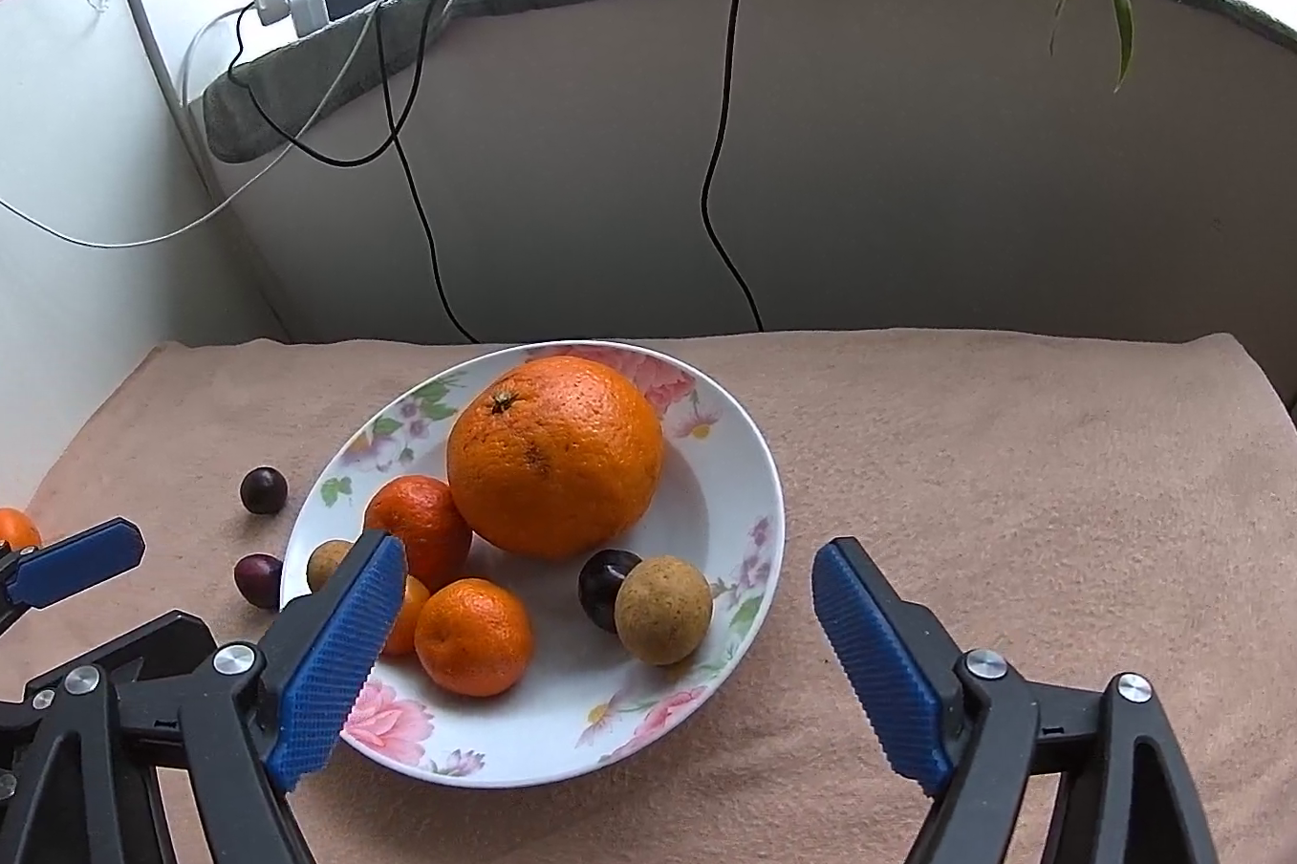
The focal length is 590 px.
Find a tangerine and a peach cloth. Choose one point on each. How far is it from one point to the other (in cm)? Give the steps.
Tangerine: at (555, 454), depth ≈ 17.0 cm
Peach cloth: at (1097, 510), depth ≈ 16.1 cm
Offset across the image ≈ 20.3 cm
Depth offset = 17.0 - 16.1 = 0.9 cm
Total distance = sqrt(offset across the image^2 + depth offset^2) = sqrt(20.3^2 + 0.9^2) = 20.3 cm
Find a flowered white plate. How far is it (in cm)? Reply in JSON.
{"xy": [588, 704], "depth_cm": 14.8}
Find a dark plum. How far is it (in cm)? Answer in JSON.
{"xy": [609, 566], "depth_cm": 17.2}
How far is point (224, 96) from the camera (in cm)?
39.7
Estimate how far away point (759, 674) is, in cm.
16.1
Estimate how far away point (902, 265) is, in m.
0.365
